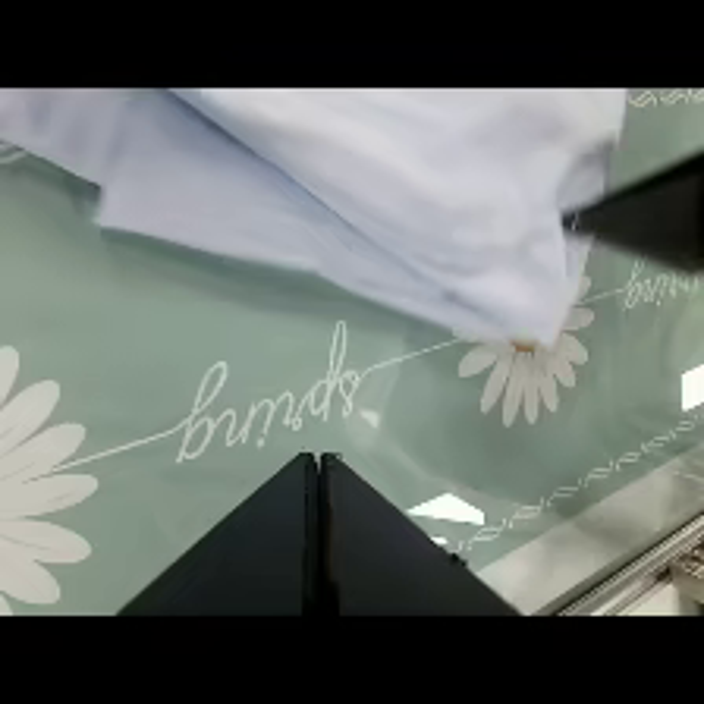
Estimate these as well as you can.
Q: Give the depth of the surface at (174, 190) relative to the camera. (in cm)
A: 29.6 centimeters
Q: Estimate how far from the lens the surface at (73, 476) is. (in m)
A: 0.280 meters
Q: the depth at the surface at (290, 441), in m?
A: 0.336 meters
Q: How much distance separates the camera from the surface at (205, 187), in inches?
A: 12.0 inches
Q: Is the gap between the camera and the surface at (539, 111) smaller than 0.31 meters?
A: no
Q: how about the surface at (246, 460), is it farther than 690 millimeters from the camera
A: no
